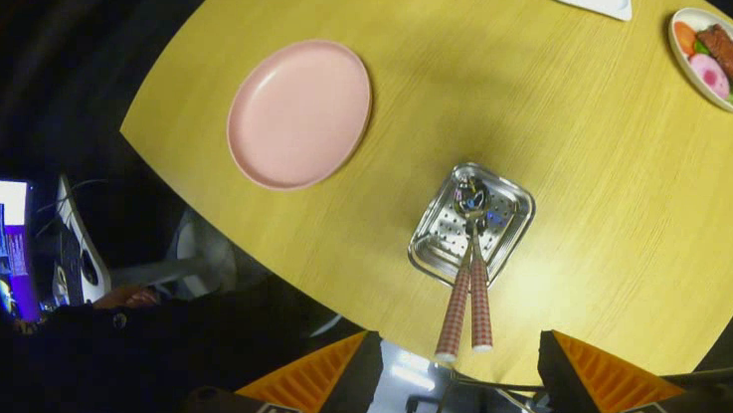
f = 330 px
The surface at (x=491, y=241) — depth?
About 307mm

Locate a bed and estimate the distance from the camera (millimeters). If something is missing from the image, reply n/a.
n/a

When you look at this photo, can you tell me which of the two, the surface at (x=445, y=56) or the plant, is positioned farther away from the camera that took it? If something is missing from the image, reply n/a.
n/a

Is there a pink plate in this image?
Yes

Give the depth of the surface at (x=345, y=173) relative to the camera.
About 376mm

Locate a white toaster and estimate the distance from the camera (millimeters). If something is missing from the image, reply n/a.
n/a

